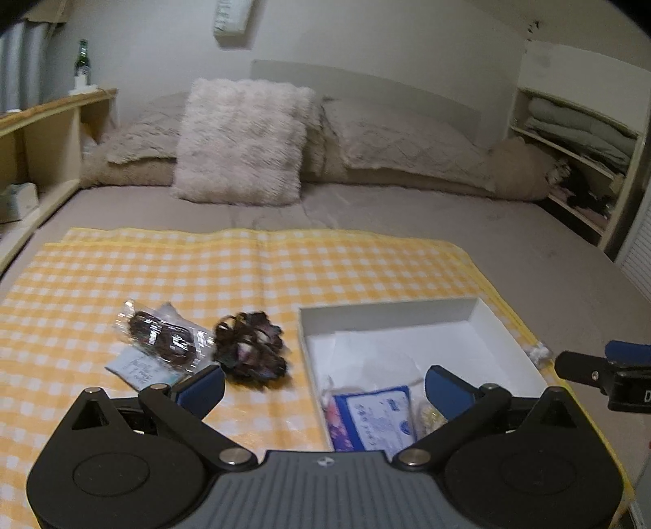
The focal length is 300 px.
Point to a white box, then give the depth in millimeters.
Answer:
(387, 315), 452 millimeters

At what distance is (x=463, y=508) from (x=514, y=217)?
128.1 centimetres

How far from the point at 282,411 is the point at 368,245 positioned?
43.3cm

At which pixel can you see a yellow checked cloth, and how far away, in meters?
(244, 269), 0.538 meters

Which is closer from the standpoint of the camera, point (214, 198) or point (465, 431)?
point (465, 431)

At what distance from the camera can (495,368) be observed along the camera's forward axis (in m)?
0.425

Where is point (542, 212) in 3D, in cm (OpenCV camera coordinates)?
(106.9, -41.6, 117.1)

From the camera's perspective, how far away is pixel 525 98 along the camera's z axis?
116.4 centimetres

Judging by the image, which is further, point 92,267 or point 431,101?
point 431,101

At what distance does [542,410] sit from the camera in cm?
6.9

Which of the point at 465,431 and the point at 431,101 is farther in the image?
the point at 431,101

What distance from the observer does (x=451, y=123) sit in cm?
127.2

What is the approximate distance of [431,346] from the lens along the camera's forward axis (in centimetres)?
44.7

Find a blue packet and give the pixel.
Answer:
(374, 419)

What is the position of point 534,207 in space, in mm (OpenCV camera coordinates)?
(1046, -447, 1205)

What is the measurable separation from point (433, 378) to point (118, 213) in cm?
80.6

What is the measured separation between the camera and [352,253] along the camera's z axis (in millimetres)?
625

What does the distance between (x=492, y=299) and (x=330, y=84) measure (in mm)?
1068

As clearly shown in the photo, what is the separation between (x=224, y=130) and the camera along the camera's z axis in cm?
67.5

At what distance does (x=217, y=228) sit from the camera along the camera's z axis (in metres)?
0.646
